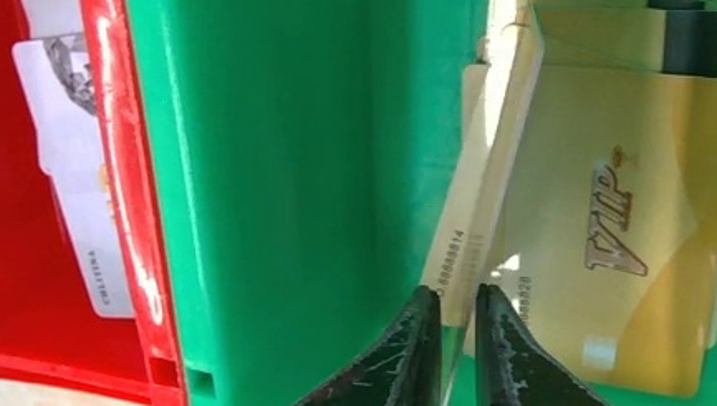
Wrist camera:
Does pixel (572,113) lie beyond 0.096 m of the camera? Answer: Yes.
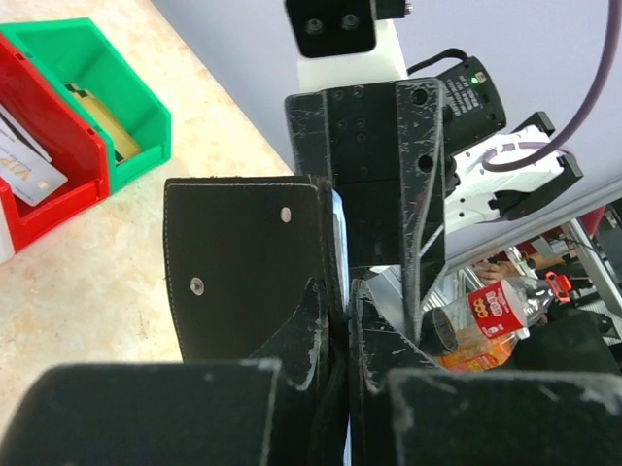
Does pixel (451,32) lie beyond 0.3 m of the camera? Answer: Yes.
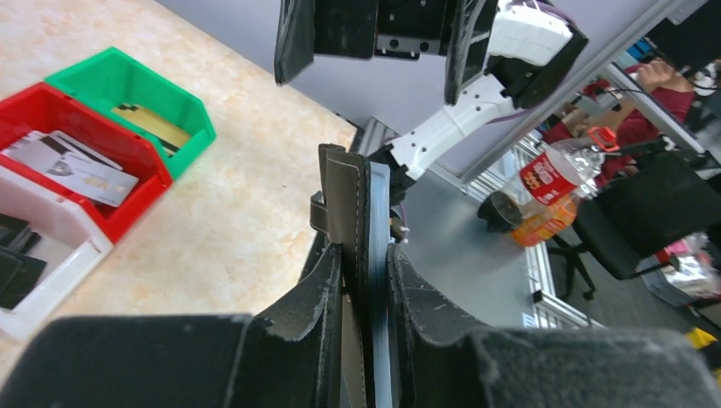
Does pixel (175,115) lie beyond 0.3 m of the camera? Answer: Yes.
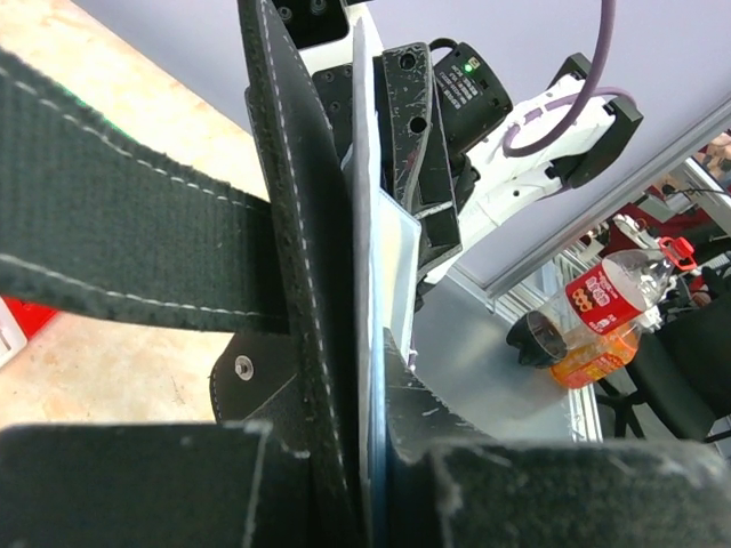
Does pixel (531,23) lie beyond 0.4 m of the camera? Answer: Yes.
